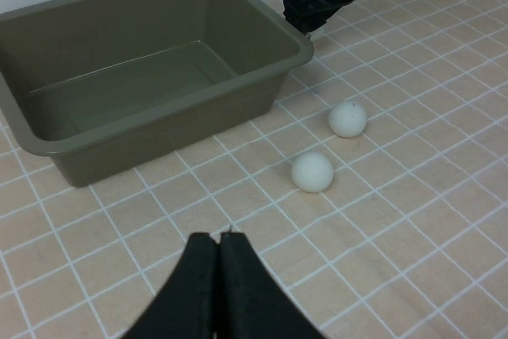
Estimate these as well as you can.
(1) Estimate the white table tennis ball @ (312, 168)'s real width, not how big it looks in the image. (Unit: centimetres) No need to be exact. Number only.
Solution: 4
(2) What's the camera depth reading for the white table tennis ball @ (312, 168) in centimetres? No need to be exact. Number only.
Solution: 48
